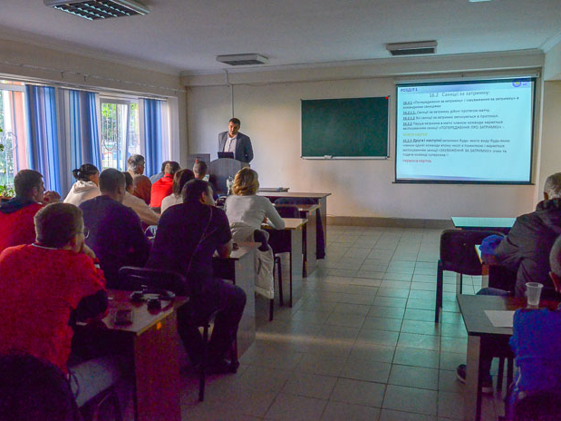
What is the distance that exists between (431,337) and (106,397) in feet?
8.30

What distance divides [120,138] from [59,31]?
9.71ft

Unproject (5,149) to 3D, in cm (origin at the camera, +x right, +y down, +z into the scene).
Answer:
(-363, -81, 646)

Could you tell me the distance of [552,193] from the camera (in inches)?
117

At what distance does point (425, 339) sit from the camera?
3729 mm

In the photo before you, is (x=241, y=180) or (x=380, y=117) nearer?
(x=241, y=180)

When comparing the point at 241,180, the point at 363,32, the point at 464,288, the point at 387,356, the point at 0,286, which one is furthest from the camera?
the point at 363,32

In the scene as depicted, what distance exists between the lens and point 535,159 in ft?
25.7

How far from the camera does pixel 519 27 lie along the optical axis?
19.4 ft

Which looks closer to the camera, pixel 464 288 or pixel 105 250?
pixel 105 250

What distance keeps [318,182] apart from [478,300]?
669 centimetres

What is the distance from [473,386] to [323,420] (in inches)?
33.8

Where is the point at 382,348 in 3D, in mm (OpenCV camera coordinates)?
(729, 993, 3574)

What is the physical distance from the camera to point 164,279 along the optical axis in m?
2.76

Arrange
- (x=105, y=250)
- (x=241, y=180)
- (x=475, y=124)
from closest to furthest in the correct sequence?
(x=105, y=250) → (x=241, y=180) → (x=475, y=124)

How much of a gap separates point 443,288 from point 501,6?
2833 mm

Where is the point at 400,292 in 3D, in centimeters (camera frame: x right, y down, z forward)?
(117, 80, 488)

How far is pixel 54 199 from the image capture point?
4574mm

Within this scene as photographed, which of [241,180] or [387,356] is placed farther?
[241,180]

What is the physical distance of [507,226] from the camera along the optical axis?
4138 mm

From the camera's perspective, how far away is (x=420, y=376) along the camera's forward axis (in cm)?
315

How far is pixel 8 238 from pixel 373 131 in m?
6.58

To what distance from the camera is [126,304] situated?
7.63 ft
